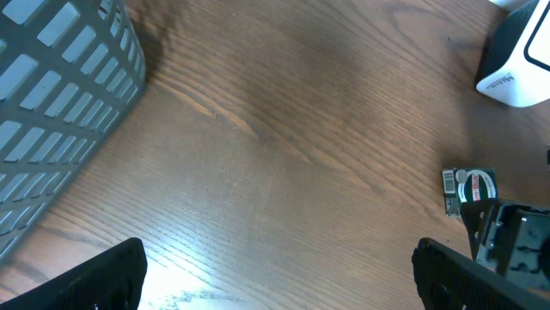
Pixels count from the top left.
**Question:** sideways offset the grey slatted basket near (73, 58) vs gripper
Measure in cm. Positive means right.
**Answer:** -12.7

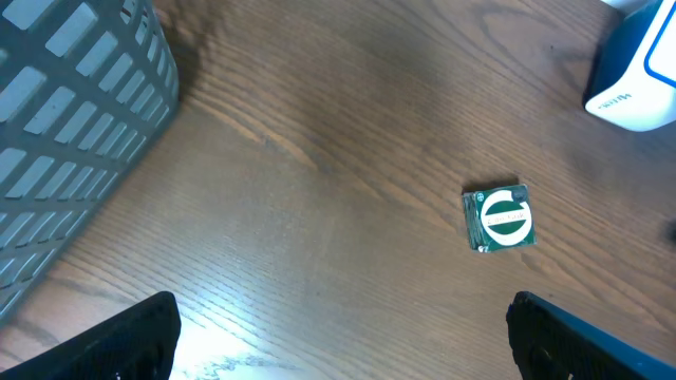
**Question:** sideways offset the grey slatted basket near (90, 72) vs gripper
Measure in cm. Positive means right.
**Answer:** -12.7

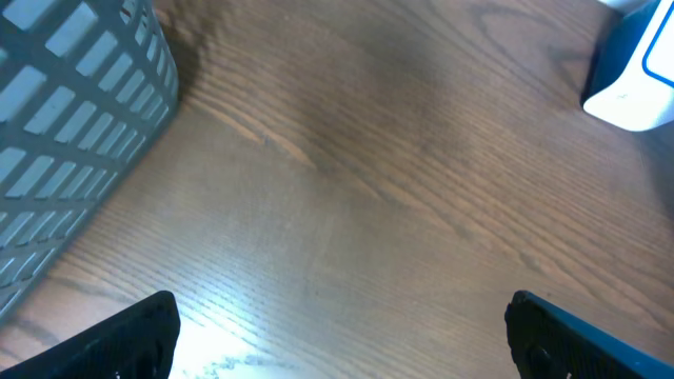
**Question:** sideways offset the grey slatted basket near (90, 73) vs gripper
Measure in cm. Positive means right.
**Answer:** -12.7

